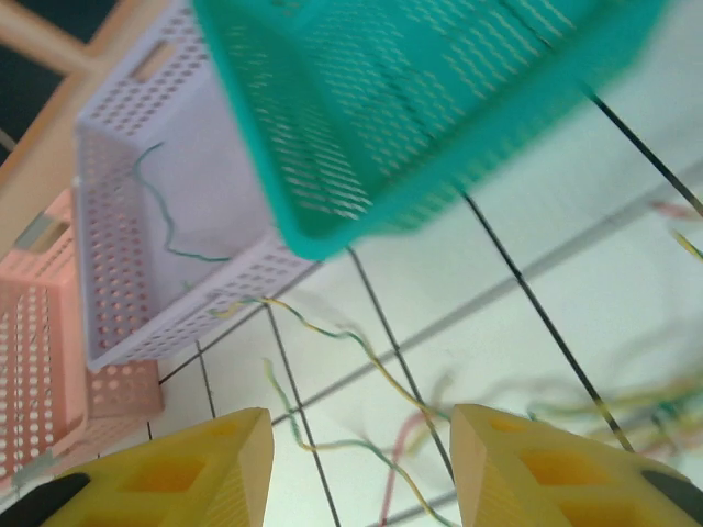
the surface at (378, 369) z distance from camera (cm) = 32
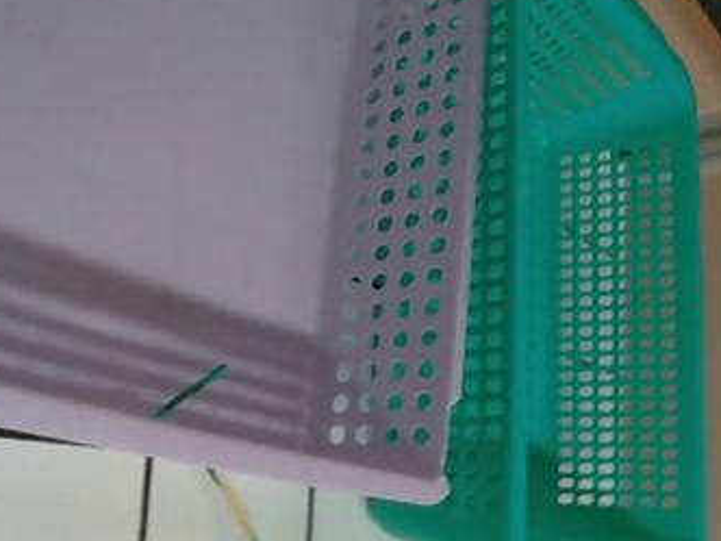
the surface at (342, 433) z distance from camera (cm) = 40
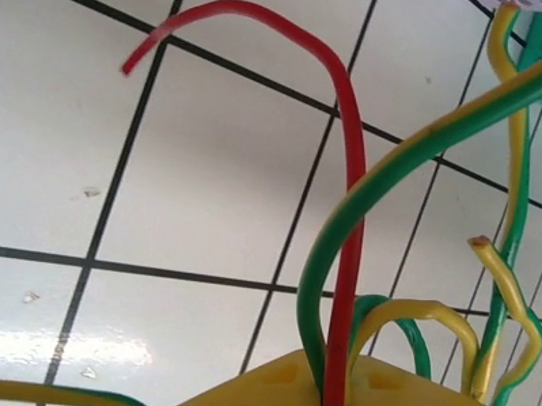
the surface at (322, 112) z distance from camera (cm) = 28
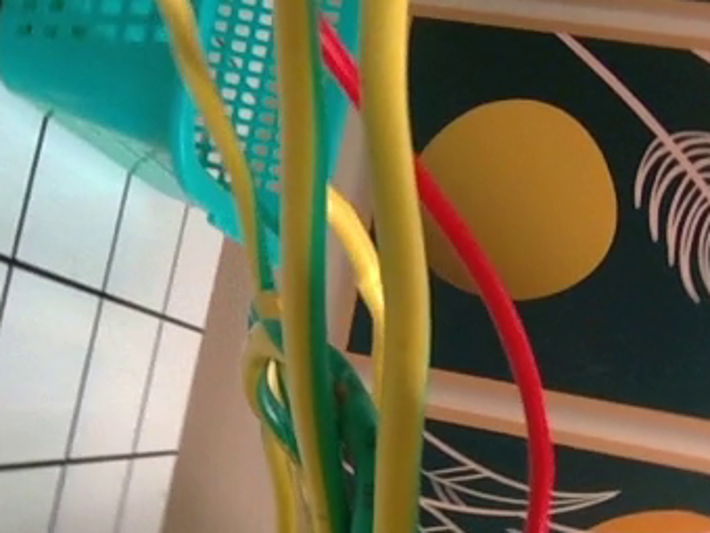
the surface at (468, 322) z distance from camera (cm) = 71
